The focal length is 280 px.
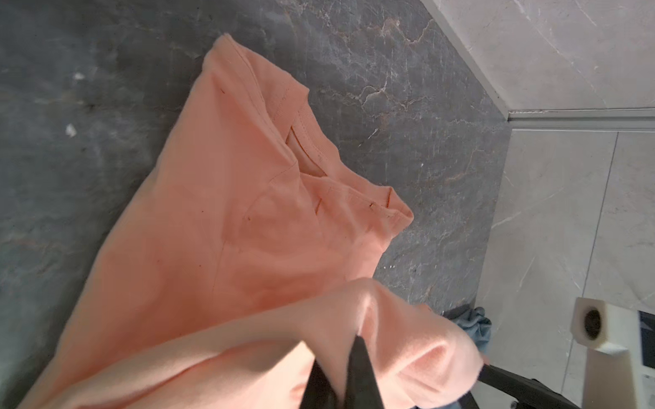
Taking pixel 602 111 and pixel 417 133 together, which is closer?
pixel 417 133

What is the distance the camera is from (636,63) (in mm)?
369

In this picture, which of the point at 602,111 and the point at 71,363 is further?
the point at 602,111

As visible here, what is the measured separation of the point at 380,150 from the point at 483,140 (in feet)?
1.028

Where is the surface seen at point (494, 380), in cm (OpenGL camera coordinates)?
(11.3, -11.1, -18.6)

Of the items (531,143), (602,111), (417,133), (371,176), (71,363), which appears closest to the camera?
(71,363)

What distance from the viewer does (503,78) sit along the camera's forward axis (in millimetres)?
494

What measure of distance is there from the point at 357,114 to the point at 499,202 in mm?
571

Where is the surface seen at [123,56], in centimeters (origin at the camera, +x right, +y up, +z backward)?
(-10.3, 7.1, -14.6)

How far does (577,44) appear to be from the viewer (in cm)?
36.1

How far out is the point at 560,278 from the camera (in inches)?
22.68

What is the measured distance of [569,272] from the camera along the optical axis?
0.566 meters

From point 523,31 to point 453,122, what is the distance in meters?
0.140

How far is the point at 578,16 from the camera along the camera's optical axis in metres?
0.315

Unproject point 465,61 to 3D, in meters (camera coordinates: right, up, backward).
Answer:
(0.210, 0.204, -0.409)

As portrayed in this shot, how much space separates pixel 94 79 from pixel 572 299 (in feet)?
2.587

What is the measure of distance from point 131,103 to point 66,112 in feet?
0.086

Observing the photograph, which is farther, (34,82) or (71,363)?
(71,363)

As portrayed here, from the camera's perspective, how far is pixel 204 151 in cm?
17.0

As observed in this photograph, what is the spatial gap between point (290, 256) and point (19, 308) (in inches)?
5.66

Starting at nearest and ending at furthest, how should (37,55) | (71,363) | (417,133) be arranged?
(37,55) < (71,363) < (417,133)

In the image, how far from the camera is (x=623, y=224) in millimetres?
513

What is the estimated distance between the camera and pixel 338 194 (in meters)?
0.246
